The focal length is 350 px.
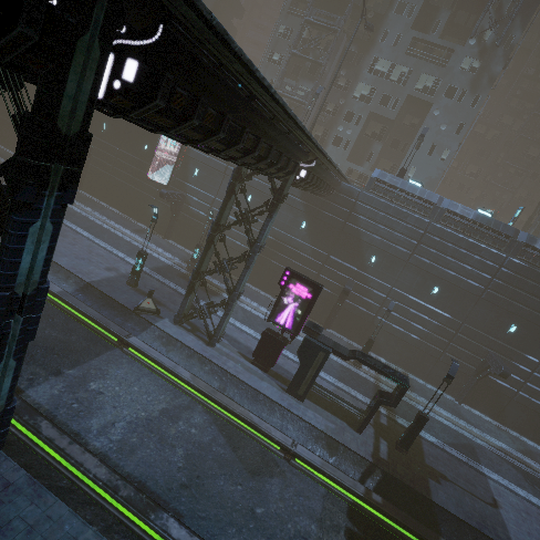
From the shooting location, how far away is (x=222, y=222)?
20.0 metres

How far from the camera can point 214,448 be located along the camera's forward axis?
1513 cm

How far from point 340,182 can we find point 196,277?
631 inches

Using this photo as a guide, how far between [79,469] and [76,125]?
1067 centimetres

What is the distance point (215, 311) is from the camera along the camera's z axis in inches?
830

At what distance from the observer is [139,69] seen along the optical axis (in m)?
5.88

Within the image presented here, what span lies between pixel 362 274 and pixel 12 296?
27.3m

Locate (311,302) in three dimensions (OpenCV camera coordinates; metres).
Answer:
(2.22, 1.79, 19.23)

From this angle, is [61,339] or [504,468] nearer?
[61,339]

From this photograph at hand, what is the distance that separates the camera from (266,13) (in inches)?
2936

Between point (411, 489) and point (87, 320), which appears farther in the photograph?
point (87, 320)

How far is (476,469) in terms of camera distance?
20.8 m

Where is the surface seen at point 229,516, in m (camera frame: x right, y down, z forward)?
(-1.47, 8.89, 12.63)

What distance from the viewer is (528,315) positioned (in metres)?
27.3

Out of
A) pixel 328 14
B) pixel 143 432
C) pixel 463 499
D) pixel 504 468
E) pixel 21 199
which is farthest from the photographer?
pixel 328 14

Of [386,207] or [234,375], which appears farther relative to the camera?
[386,207]

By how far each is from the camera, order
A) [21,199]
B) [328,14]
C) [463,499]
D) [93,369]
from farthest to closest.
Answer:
[328,14], [463,499], [93,369], [21,199]

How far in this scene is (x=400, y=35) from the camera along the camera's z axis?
4009cm

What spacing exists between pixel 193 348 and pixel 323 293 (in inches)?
604

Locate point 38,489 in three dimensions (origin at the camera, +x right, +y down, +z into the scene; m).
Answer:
(-6.47, 6.13, 9.62)

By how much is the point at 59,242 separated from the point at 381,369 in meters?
22.3

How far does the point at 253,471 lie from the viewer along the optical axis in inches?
588

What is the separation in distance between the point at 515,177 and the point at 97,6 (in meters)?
70.1
